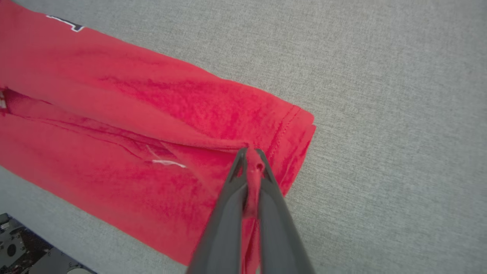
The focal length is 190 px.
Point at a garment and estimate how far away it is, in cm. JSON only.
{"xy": [127, 126], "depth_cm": 14.0}
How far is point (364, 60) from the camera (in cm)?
14.3
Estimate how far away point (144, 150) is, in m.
0.147
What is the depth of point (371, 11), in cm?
15.3
